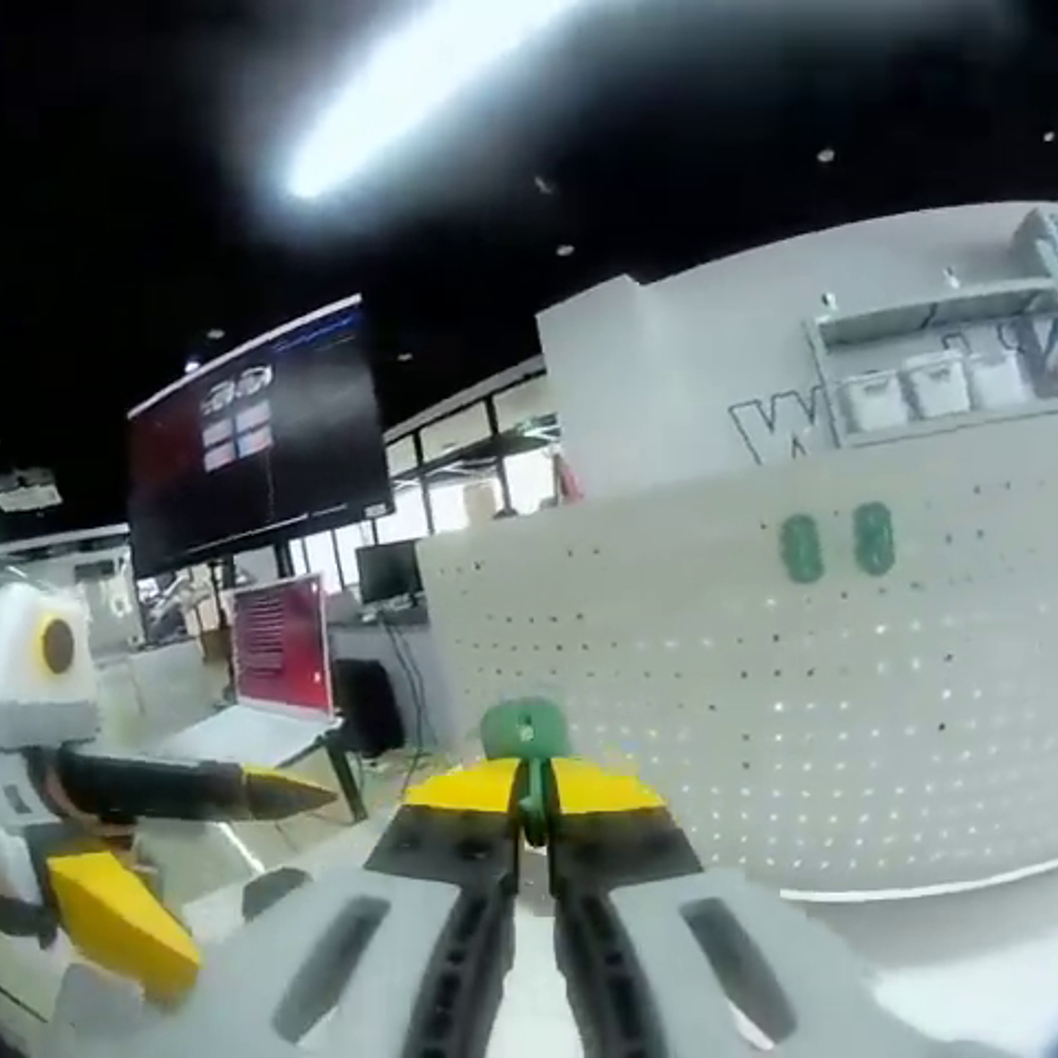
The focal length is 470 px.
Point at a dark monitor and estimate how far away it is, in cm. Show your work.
Pixel: (389, 567)
Opposite edges: (384, 546), (392, 598)
Size in the image = sqrt((392 - 384)**2 + (598 - 546)**2) = 53 px
Real size ~ 34.2 cm
Distance = focal length * real size / size in the image = 470 * 34.2 / 53 = 303.3 cm
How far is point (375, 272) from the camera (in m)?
2.32
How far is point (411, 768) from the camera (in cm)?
233.8
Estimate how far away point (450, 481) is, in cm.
481.6
